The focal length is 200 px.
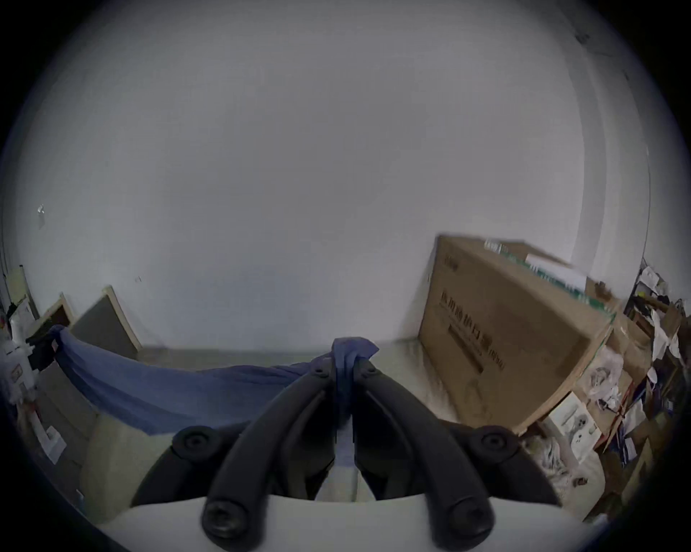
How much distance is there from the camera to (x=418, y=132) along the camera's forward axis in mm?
515

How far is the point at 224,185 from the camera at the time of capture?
1.704ft

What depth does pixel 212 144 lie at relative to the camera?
1.486 feet

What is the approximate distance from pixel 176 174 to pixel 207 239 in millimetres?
258

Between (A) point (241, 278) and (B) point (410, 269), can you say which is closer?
(A) point (241, 278)

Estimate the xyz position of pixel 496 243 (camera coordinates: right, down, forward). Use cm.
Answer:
(60.0, -12.9, 66.3)

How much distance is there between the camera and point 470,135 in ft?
1.692

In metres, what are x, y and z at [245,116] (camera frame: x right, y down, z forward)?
(-0.293, -0.471, 0.436)

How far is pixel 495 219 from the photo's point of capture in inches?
25.92

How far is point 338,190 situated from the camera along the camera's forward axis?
582mm

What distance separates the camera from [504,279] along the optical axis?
0.404m

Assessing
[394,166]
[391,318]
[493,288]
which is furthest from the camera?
[391,318]

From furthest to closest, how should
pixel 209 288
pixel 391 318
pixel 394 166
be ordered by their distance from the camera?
pixel 391 318 → pixel 209 288 → pixel 394 166

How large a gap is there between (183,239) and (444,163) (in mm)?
935

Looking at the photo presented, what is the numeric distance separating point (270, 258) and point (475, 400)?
79.9 centimetres

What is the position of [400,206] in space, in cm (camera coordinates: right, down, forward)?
(18.0, -22.9, 62.5)

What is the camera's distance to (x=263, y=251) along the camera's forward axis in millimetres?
634

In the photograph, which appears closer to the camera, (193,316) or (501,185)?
(501,185)

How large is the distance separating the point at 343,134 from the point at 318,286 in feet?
1.658

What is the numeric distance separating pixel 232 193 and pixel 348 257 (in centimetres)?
43.4

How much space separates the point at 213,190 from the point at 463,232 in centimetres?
88.0

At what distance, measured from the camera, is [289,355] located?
78.5 cm

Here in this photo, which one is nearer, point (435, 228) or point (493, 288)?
point (493, 288)
